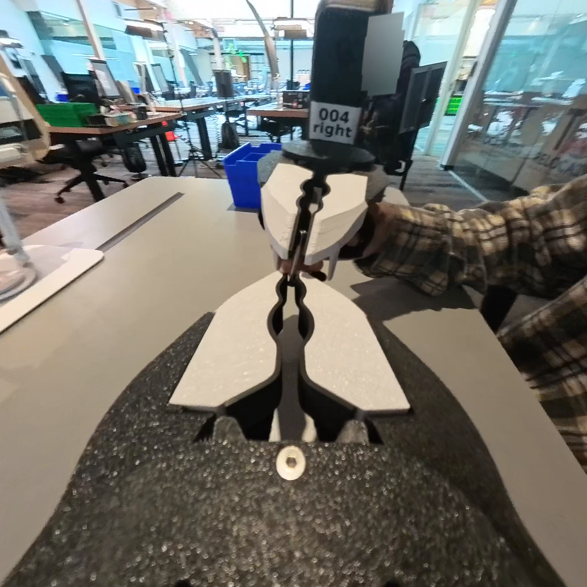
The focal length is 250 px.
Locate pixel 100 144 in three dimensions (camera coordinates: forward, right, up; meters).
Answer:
(2.114, -1.657, 1.282)

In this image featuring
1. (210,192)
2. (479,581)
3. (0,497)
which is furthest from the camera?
(210,192)

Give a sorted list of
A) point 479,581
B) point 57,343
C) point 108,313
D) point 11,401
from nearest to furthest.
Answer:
point 479,581 → point 11,401 → point 57,343 → point 108,313

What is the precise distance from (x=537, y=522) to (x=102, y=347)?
0.400 m

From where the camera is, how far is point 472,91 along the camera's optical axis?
119.29 inches

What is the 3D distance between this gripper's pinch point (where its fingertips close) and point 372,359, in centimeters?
7.7

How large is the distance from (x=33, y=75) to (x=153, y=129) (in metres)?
2.408

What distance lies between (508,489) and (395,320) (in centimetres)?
17.0

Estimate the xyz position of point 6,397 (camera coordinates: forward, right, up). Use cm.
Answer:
(22.7, -26.5, -9.6)

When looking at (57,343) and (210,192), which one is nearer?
(57,343)

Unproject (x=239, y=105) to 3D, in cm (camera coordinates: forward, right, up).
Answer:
(465.2, -102.5, 354.3)

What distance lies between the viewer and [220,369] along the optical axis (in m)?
0.073

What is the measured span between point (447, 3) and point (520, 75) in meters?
2.718

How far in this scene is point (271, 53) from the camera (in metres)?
1.833

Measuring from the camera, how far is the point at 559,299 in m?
0.272

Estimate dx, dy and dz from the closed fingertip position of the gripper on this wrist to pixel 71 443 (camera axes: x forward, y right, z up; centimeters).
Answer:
(5.5, -17.9, -13.1)

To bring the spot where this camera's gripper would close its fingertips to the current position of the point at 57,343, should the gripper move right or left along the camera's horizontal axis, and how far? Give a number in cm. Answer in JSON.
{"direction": "left", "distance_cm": 26.4}

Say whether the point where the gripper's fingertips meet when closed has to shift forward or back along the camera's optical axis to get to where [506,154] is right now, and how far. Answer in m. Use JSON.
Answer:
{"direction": "forward", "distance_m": 2.481}

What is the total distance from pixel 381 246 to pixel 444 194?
327.3 centimetres

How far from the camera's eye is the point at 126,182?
2.821m

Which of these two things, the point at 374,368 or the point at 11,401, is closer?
the point at 374,368

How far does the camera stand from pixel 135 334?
0.287 meters

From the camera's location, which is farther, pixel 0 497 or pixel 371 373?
pixel 0 497

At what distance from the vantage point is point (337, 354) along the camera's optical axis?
0.079m

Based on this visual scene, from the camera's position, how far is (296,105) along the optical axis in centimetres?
165.6

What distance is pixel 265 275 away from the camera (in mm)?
378

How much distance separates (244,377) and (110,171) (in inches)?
177.59
